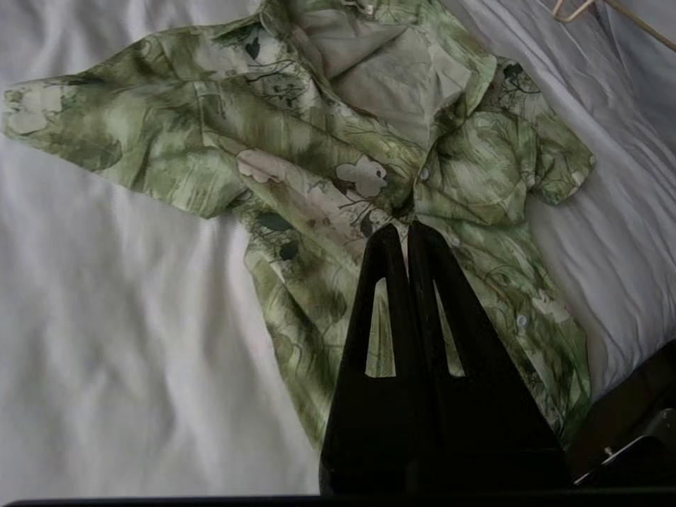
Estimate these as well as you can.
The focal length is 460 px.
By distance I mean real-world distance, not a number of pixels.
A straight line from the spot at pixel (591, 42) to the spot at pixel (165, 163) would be 68.9 centimetres long.
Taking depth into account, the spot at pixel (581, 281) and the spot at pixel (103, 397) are 50.2 centimetres apart.
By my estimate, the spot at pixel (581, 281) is 52.8 centimetres from the camera.
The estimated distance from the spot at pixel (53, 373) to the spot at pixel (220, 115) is 22.7 centimetres.
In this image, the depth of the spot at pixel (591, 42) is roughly 70.8 centimetres.
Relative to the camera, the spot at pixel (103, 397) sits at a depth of 32.2 centimetres.
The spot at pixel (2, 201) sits 35.6 centimetres from the camera.
